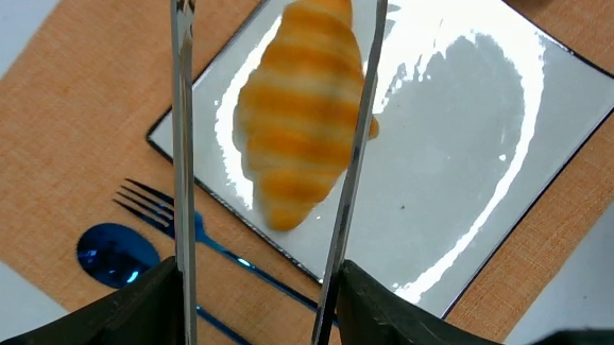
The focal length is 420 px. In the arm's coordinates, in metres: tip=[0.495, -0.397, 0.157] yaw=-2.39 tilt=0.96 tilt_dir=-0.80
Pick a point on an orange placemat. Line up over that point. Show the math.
Orange placemat: at (51, 121)
Spot straight below the gripper: (272, 260)
Gap right in the image ≈ -0.142 m
Gap up in the image ≈ 0.092 m
Image right, in the arm's axes = (cos(yaw), sin(yaw)) = (cos(-2.39), sin(-2.39)) = (-0.731, -0.683)
Image up, in the arm's axes = (-sin(yaw), cos(yaw)) = (0.683, -0.731)
Move = gap right × image right + gap up × image up = -0.142 × (-0.731, -0.683) + 0.092 × (0.683, -0.731) = (0.167, 0.030) m
New position = tip + move = (0.495, -0.397) + (0.167, 0.030) = (0.662, -0.367) m
Distance to move = √(0.167² + 0.030²) = 0.170 m
Lined up already (within 0.02 m)? 0.170 ≥ 0.02, so no
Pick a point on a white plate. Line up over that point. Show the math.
White plate: at (485, 121)
Spot straight below the gripper: (272, 260)
Gap right in the image ≈ 0.139 m
Gap up in the image ≈ 0.089 m
Image right, in the arm's axes = (cos(yaw), sin(yaw)) = (cos(-2.39), sin(-2.39)) = (-0.731, -0.683)
Image up, in the arm's axes = (-sin(yaw), cos(yaw)) = (0.683, -0.731)
Move = gap right × image right + gap up × image up = 0.139 × (-0.731, -0.683) + 0.089 × (0.683, -0.731) = (-0.041, -0.160) m
New position = tip + move = (0.495, -0.397) + (-0.041, -0.160) = (0.454, -0.557) m
Distance to move = √((-0.041)² + (-0.160)²) = 0.165 m
Lined up already (within 0.02 m)? 0.165 ≥ 0.02, so no
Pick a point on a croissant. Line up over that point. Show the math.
Croissant: at (300, 99)
Spot straight below the gripper: (272, 260)
Gap right in the image ≈ 0.018 m
Gap up in the image ≈ 0.088 m
Image right, in the arm's axes = (cos(yaw), sin(yaw)) = (cos(-2.39), sin(-2.39)) = (-0.731, -0.683)
Image up, in the arm's axes = (-sin(yaw), cos(yaw)) = (0.683, -0.731)
Move = gap right × image right + gap up × image up = 0.018 × (-0.731, -0.683) + 0.088 × (0.683, -0.731) = (0.047, -0.077) m
New position = tip + move = (0.495, -0.397) + (0.047, -0.077) = (0.542, -0.474) m
Distance to move = √(0.047² + (-0.077)²) = 0.090 m
Lined up already (within 0.02 m)? 0.090 ≥ 0.02, so no
